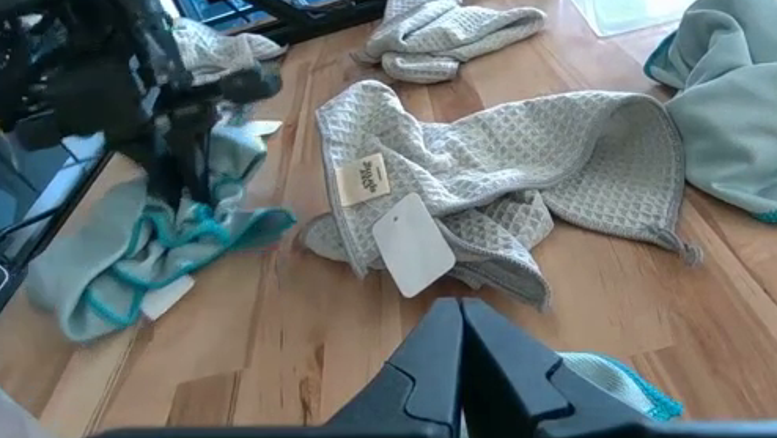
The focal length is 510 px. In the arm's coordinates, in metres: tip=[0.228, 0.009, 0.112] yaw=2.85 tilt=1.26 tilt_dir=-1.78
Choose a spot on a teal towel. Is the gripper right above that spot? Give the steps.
Teal towel: at (139, 256)
Going straight down, the gripper lands: below the image
Offset right in the image ≈ -0.238 m
Offset up in the image ≈ 0.194 m
Image right, in the arm's axes = (cos(yaw), sin(yaw)) = (cos(2.85), sin(2.85)) = (-0.958, 0.287)
Image up, in the arm's axes = (-sin(yaw), cos(yaw)) = (-0.287, -0.958)
Move = offset right × image right + offset up × image up = -0.238 × (-0.958, 0.287) + 0.194 × (-0.287, -0.958) = (0.172, -0.254) m
New position = tip + move = (0.228, 0.009) + (0.172, -0.254) = (0.400, -0.245) m
Distance to move = √(0.172² + (-0.254)²) = 0.307 m
Lined up (within 0.02 m)? 0.307 ≥ 0.02, so no
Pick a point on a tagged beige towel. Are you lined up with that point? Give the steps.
Tagged beige towel: at (500, 169)
Going straight down, the gripper lands: below the image
Offset right in the image ≈ 0.019 m
Offset up in the image ≈ 0.197 m
Image right, in the arm's axes = (cos(yaw), sin(yaw)) = (cos(2.85), sin(2.85)) = (-0.958, 0.287)
Image up, in the arm's axes = (-sin(yaw), cos(yaw)) = (-0.287, -0.958)
Move = offset right × image right + offset up × image up = 0.019 × (-0.958, 0.287) + 0.197 × (-0.287, -0.958) = (-0.075, -0.183) m
New position = tip + move = (0.228, 0.009) + (-0.075, -0.183) = (0.153, -0.174) m
Distance to move = √((-0.075)² + (-0.183)²) = 0.198 m
Lined up (within 0.02 m)? 0.198 ≥ 0.02, so no
